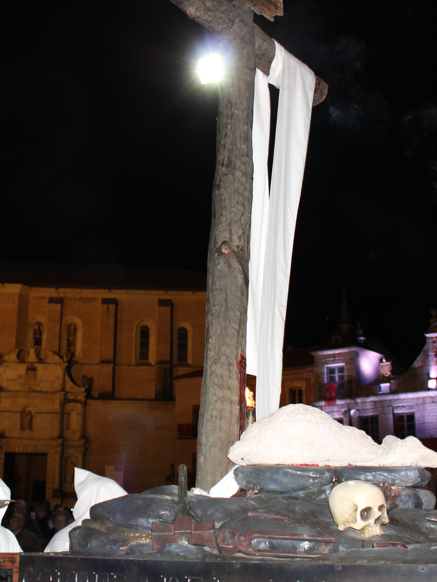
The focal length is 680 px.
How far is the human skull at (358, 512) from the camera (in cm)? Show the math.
Edge pixels: (329, 508), (387, 508)
Actual size ≈ 20.9 cm
Size in the image = 387 − 329 = 58 px
Depth = focal length × actual size / size in the image = 680 × 20.9 / 58 = 245.0 cm
